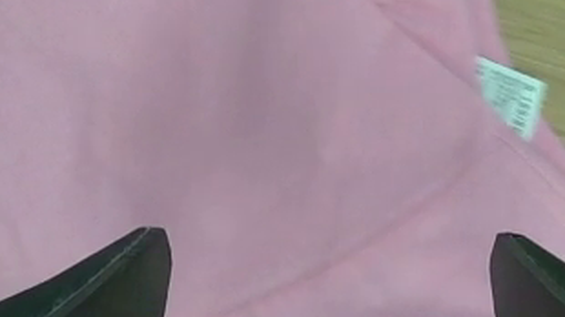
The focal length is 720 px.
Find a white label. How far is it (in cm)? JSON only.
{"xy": [514, 93], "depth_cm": 27.3}
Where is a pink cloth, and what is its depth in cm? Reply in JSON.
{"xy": [208, 28], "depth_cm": 25.3}
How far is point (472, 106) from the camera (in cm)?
26.8
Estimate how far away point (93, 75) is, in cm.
24.5
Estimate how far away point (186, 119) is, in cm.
25.0
